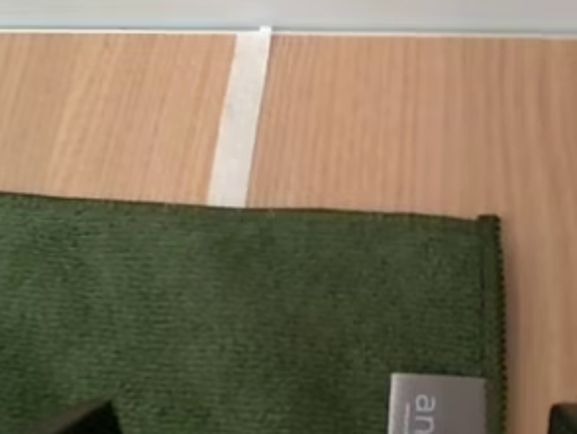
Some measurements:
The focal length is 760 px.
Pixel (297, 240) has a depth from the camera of 0.23 metres.
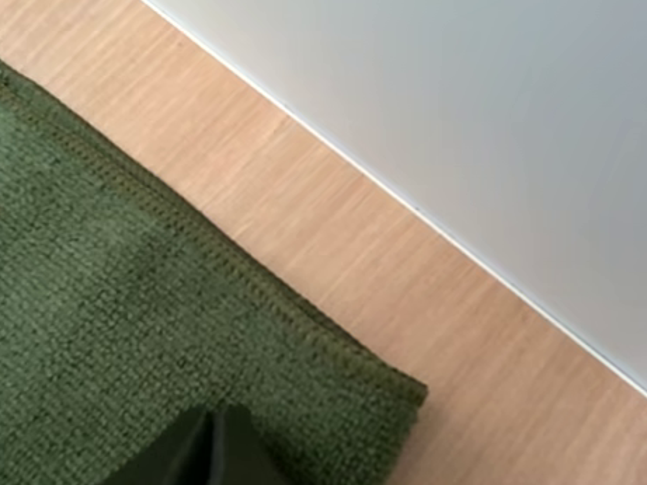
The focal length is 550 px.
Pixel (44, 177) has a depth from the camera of 0.14 metres.
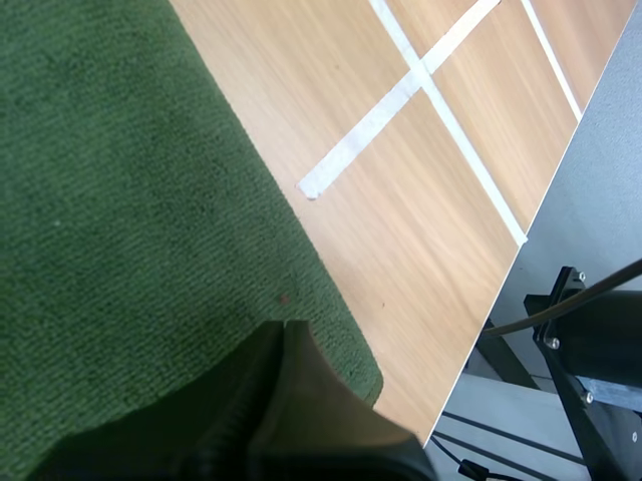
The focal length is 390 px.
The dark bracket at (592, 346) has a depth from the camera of 0.28 metres.
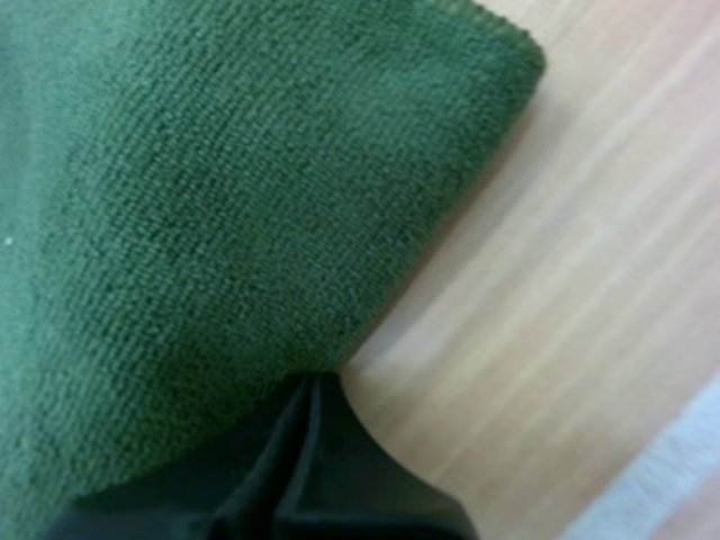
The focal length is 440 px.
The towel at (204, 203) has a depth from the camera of 0.09 metres.
